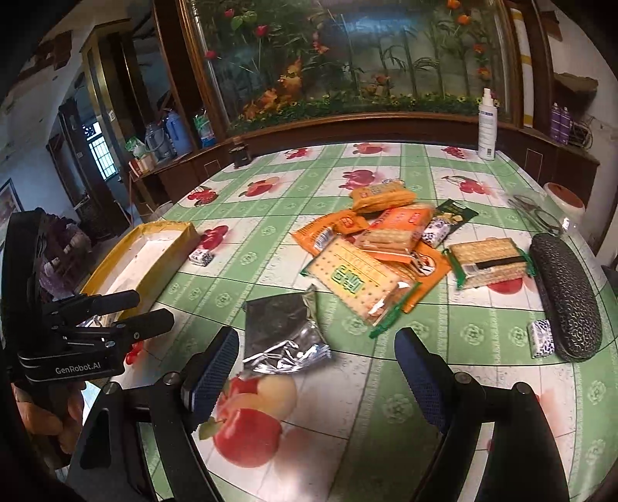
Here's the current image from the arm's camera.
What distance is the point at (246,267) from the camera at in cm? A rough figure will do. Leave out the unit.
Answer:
28
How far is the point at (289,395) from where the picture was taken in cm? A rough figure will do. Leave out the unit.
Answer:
16
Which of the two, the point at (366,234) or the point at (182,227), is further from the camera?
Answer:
point at (182,227)
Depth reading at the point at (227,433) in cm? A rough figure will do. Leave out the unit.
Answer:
14
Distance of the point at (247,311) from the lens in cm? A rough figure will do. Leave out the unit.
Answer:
20
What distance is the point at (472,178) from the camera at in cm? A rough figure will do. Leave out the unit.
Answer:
34
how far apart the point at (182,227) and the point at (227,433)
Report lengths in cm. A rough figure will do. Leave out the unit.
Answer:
33
